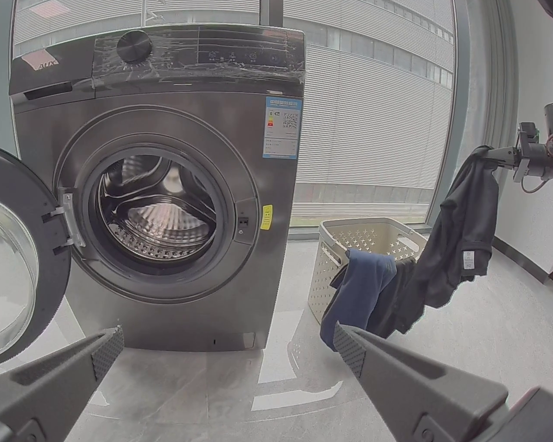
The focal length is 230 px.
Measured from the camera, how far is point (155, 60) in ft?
0.922

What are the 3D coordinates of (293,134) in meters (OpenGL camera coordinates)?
(0.035, 0.157, -0.404)

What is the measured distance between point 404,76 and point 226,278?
1595 mm

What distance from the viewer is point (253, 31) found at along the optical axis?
30.9cm

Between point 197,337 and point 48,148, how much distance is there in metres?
0.613

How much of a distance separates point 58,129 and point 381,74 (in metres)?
1.560

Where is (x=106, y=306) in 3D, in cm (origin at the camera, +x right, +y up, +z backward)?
(-44.1, -23.8, -46.8)

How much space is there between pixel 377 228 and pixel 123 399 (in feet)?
3.451

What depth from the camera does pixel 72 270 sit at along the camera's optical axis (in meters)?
0.401

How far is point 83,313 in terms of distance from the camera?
0.464 metres

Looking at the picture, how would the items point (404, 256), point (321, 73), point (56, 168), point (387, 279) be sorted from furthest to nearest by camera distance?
point (321, 73)
point (404, 256)
point (387, 279)
point (56, 168)

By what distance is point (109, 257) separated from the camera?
0.422 metres

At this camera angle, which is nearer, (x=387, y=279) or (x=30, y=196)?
(x=30, y=196)

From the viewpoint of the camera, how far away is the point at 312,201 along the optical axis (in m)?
1.410

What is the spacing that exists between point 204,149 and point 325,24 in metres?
1.178

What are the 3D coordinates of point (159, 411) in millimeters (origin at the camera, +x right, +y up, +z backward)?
(-274, -510, -425)

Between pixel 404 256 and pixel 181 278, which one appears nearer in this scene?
pixel 181 278

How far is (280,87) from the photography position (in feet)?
1.182

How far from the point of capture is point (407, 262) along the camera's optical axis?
2.201ft

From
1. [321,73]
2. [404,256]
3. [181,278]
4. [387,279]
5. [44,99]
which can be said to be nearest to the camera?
[44,99]

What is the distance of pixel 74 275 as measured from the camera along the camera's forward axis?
16.08 inches

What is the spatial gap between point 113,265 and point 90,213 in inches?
5.33

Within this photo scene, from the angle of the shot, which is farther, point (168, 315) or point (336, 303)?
point (336, 303)
